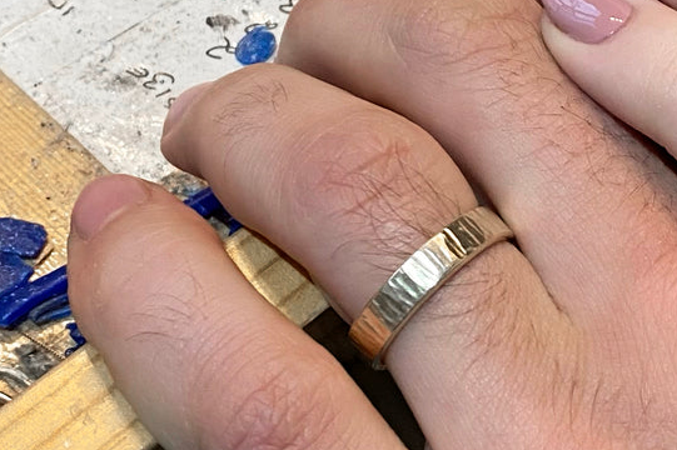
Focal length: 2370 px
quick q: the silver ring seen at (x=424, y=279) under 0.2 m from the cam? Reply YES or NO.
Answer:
NO.
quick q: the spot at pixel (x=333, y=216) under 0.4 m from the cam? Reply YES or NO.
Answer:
YES.
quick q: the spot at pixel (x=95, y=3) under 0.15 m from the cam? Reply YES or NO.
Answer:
NO.
